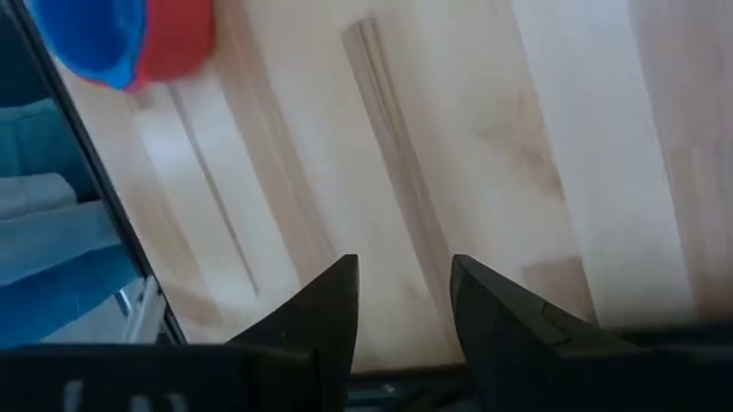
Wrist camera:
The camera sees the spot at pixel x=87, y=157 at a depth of 300 millimeters.
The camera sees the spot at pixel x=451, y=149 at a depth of 199 millimeters.
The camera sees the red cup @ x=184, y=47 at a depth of 219 millimeters.
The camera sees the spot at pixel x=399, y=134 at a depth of 207 millimeters.
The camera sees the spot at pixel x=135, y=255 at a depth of 313 millimeters.
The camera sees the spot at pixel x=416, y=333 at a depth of 236 millimeters.
